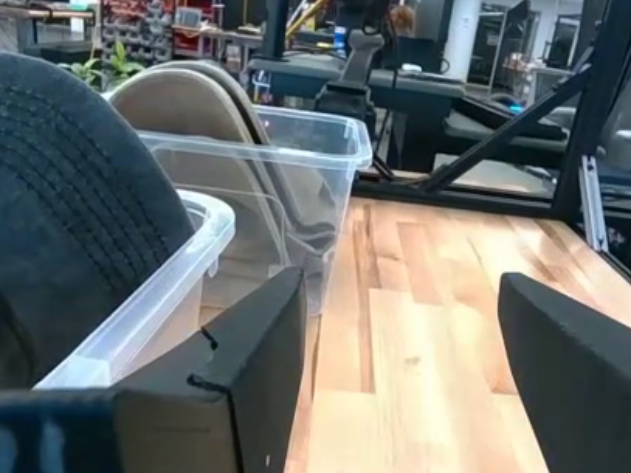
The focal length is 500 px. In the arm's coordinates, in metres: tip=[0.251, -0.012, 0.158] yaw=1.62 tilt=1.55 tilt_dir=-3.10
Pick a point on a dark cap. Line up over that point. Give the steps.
Dark cap: at (5, 216)
Spot straight below the gripper: below the picture
Offset right in the picture ≈ -0.134 m
Offset up in the picture ≈ 0.066 m
Picture right, in the arm's axes = (cos(yaw), sin(yaw)) = (cos(1.62), sin(1.62)) = (-0.049, 0.999)
Picture up, in the arm's axes = (-sin(yaw), cos(yaw)) = (-0.999, -0.049)
Move = offset right × picture right + offset up × picture up = -0.134 × (-0.049, 0.999) + 0.066 × (-0.999, -0.049) = (-0.059, -0.137) m
New position = tip + move = (0.251, -0.012) + (-0.059, -0.137) = (0.192, -0.149) m
Distance to move = √((-0.059)² + (-0.137)²) = 0.149 m
Lined up already (within 0.02 m)? 0.149 ≥ 0.02, so no
